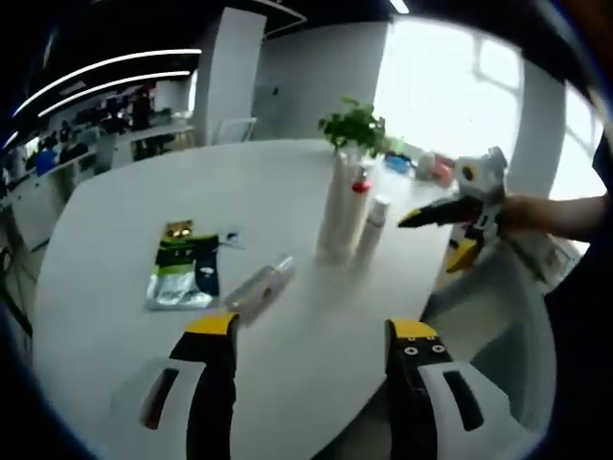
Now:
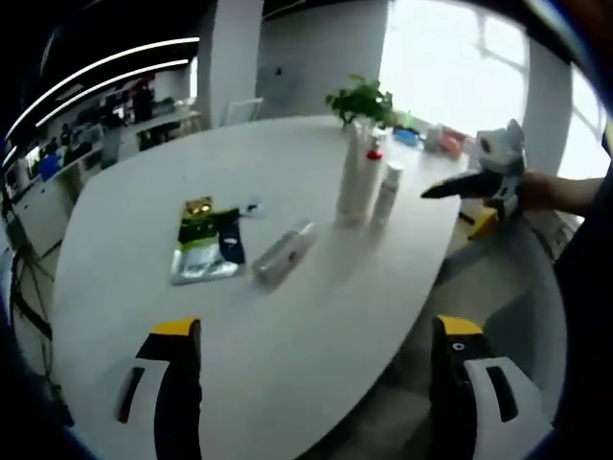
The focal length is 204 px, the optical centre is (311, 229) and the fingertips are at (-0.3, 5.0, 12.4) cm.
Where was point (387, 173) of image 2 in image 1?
[373, 207]
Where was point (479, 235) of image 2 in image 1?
[459, 267]
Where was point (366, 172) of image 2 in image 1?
[351, 205]
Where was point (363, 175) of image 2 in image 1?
[348, 209]
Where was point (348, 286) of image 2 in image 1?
[326, 326]
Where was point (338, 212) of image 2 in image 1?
[320, 247]
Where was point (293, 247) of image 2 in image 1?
[268, 283]
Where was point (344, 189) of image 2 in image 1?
[327, 223]
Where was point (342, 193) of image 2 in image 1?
[324, 227]
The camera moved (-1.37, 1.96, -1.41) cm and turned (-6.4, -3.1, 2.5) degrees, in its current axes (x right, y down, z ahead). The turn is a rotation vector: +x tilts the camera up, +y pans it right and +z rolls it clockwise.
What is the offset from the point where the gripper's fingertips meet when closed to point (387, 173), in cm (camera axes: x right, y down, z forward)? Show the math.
Same point in image 1: (373, 207)
Lens distortion: small
With the camera's turn undone = (373, 207) rotated by (6.4, 3.1, -2.5) degrees = (385, 180)
Disparity in y = 180 - 173 = 7 px, too small to triangulate
Depth ≈ 31.3 cm
Right of the camera ≈ 12.6 cm
Down from the camera ≈ -9.2 cm
From the fingertips = (right, down, depth) - fingertips = (12.6, -9.2, 31.3) - (-0.3, 5.0, 12.4) = (12.9, -14.2, 18.9) cm
Between the fingers? no
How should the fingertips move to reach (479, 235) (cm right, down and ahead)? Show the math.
Same point in image 1: (459, 267)
Lens distortion: too large to triangulate
Depth ≈ 19.0 cm
Right of the camera ≈ 21.0 cm
Down from the camera ≈ 0.7 cm
From the fingertips = (right, down, depth) - fingertips = (21.0, 0.7, 19.0) - (-0.3, 5.0, 12.4) = (21.3, -4.3, 6.6) cm
Between the fingers? no
